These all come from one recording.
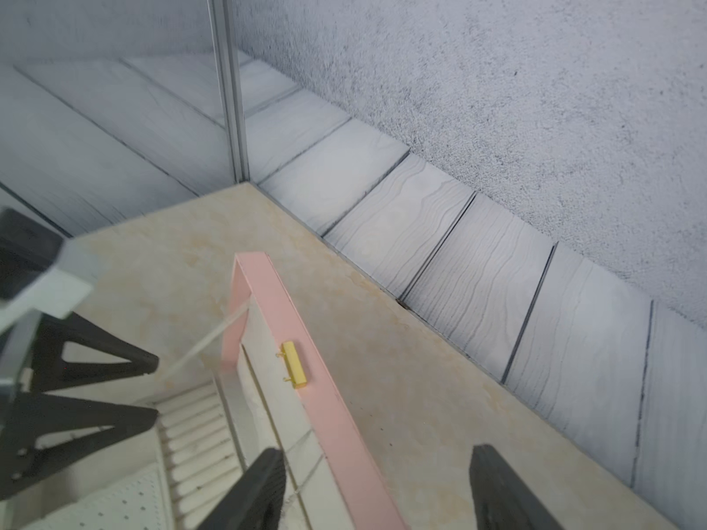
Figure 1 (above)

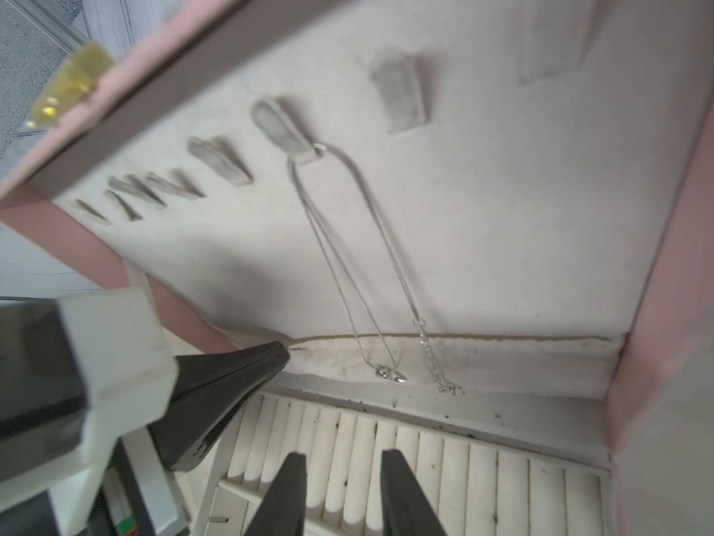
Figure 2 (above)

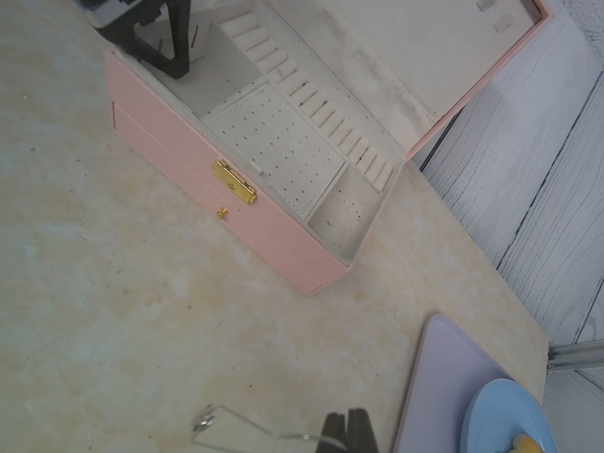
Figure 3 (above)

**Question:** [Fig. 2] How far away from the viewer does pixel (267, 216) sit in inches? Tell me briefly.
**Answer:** 4.0 inches from the camera.

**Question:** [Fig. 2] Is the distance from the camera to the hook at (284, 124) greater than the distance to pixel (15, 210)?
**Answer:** Nope.

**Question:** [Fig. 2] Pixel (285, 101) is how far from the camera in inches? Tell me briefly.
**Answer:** Estimated at 2.6 inches.

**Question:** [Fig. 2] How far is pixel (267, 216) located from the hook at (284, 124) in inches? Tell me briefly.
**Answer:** Roughly 1.4 inches.

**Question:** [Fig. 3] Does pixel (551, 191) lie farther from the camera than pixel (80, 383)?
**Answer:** Yep.

